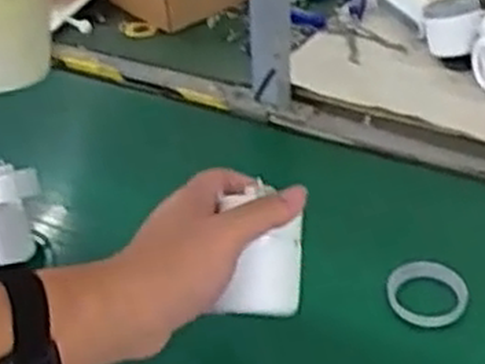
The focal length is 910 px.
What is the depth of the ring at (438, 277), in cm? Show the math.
Edges: (385, 294), (469, 294)
Real size ≈ 6.5 cm
Size in the image = 469 - 385 = 84 px
Depth = focal length × real size / size in the image = 910 × 6.5 / 84 = 70.4 cm
